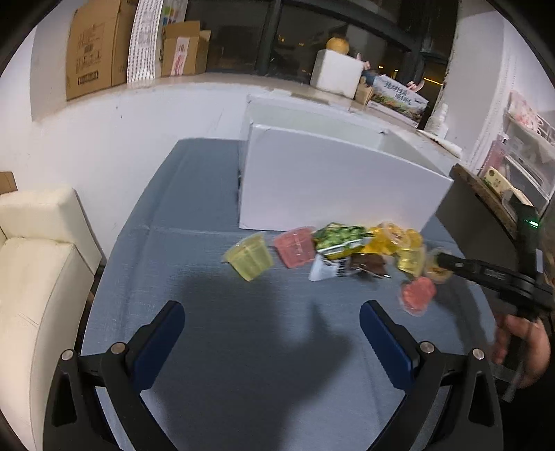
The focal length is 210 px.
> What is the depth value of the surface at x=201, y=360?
135 mm
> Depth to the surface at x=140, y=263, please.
180 mm
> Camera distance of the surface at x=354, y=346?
164 mm
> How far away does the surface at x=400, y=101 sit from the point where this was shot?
613 mm
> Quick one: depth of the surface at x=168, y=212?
236 mm
